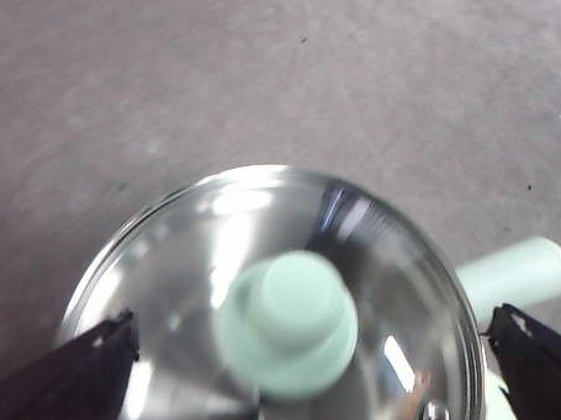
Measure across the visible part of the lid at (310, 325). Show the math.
Real span: about 15.8 cm
Endpoints: (62, 325), (475, 325)
Span in the image = 475 - 62 = 413 px
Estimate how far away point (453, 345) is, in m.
0.220
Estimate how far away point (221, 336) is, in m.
0.190
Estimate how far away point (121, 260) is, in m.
0.216
